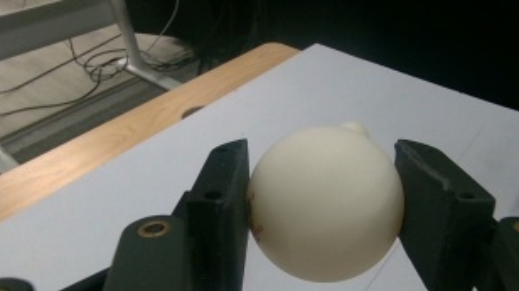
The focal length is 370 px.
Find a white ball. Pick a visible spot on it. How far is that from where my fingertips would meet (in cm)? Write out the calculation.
Where the fingertips would meet: at (313, 185), depth: about 10.8 cm
White ball: at (326, 199), depth: about 9.7 cm
Ahead = object depth - fingertip depth = 9.7 - 10.8 = -1.1 cm
Right of the fingertips: about 0.3 cm
Down from the fingertips: about 0.4 cm
Total distance = sqrt(ahead^2 + right^2 + down^2) = sqrt((-1.1)^2 + 0.3^2 + 0.4^2) = 1.2 cm
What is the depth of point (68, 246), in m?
0.31
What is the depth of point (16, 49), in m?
1.48
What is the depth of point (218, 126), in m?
0.44
